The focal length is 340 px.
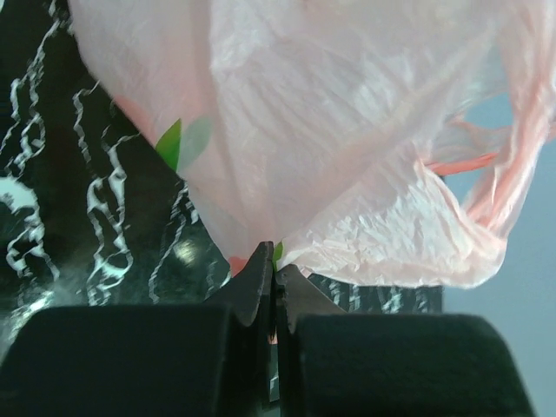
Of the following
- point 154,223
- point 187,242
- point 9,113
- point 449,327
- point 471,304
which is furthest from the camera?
point 471,304

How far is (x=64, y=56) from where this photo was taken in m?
0.225

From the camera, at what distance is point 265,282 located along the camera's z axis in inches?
3.94

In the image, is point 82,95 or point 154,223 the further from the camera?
point 154,223

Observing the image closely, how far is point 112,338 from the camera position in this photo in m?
0.033

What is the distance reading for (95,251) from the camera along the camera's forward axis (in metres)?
0.235

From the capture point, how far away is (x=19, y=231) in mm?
204

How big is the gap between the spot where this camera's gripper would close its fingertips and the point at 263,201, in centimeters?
3.6

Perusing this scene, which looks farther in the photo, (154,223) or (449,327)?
(154,223)

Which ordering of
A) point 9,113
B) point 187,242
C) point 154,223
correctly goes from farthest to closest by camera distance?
point 187,242 > point 154,223 > point 9,113

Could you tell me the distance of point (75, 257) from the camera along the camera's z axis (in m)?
0.225

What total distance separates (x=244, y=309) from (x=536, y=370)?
33.20 inches

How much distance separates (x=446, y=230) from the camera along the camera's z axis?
12.4 centimetres

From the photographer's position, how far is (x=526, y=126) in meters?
0.136

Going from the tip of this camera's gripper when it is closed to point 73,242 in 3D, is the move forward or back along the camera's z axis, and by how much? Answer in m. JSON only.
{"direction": "forward", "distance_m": 0.075}

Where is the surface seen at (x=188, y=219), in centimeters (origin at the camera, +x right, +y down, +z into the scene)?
(-7.8, 0.6, 28.9)

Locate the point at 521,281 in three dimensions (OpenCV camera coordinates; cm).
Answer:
(51.0, 14.6, 70.4)

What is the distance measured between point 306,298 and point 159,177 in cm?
21.5

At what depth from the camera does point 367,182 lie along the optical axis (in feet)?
0.385

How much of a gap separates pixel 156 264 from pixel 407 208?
0.210 m

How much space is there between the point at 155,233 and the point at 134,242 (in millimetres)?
19

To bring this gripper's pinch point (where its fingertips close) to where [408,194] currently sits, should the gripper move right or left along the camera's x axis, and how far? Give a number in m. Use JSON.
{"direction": "right", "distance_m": 0.047}

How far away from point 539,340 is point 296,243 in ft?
2.661

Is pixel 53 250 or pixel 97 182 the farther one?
pixel 97 182

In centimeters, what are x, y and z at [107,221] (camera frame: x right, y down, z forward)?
(-12.3, 0.7, 24.1)

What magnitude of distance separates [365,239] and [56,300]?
20.6 cm

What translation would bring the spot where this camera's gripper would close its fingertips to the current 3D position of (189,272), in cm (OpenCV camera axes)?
(-7.4, 3.2, 13.9)
